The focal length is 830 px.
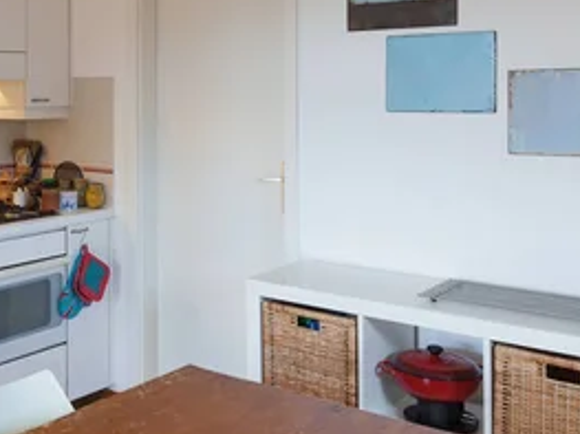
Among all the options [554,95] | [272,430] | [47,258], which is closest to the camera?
[272,430]

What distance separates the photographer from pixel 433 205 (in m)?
3.03

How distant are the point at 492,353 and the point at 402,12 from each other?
1.23m

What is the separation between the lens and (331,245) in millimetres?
3253

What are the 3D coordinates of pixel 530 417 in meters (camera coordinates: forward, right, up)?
(2.47, 0.65, -0.55)

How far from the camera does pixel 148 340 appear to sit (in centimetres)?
394

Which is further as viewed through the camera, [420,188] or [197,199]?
[197,199]

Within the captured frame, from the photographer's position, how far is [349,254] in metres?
3.22

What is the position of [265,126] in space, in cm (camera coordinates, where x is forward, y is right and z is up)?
(354, -11, 39)

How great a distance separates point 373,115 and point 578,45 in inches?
28.3

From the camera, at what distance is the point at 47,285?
3517 mm

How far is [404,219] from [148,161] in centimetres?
132

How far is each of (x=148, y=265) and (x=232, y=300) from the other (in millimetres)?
453

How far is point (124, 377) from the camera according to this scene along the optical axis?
3946 mm

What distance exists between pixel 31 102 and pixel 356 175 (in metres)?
1.57

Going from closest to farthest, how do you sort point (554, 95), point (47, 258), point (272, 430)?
point (272, 430) < point (554, 95) < point (47, 258)

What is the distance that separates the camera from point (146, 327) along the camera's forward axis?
391 centimetres

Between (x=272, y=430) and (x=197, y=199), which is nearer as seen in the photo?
(x=272, y=430)

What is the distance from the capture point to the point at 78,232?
12.0 ft

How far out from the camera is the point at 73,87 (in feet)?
12.8

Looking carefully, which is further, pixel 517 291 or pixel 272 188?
pixel 272 188

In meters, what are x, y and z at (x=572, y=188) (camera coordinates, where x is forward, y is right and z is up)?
(2.78, 0.87, 0.10)

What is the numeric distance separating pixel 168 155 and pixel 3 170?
0.90 metres
